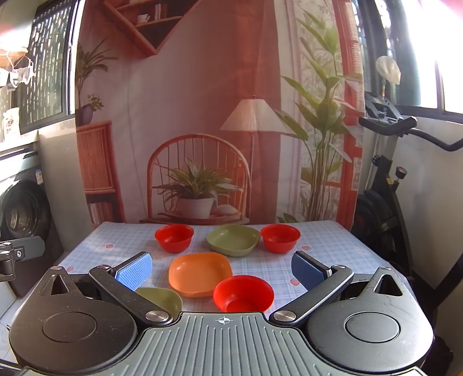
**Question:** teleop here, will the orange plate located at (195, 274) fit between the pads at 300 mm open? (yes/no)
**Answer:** yes

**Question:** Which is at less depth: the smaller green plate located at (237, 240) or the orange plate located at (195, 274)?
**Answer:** orange plate

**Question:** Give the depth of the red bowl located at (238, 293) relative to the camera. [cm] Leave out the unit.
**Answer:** 44.2

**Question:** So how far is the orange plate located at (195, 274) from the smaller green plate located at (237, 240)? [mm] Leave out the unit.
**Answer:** 205

